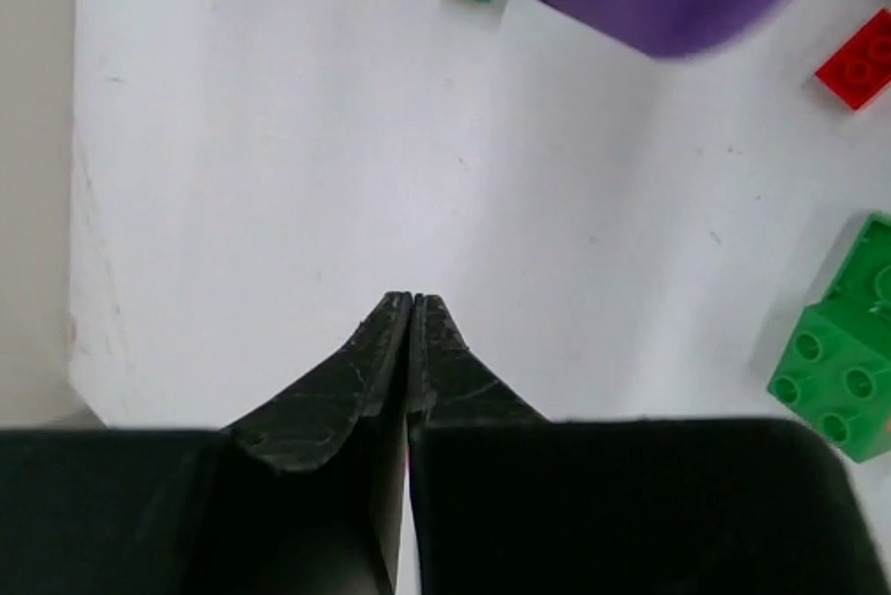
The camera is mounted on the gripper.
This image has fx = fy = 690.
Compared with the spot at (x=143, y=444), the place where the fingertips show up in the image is higher.
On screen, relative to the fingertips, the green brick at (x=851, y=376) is lower.
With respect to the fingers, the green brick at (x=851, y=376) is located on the right.
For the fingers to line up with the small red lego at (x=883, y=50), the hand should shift 129 millimeters right.
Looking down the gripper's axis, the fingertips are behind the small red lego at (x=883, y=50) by 75 millimeters.
